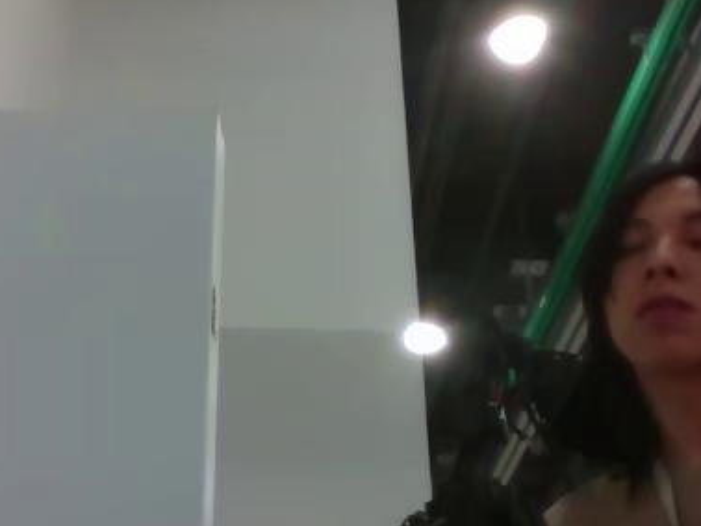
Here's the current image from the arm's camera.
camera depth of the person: 3.4 ft
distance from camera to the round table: not visible
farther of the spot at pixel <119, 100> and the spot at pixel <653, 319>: the spot at pixel <119, 100>
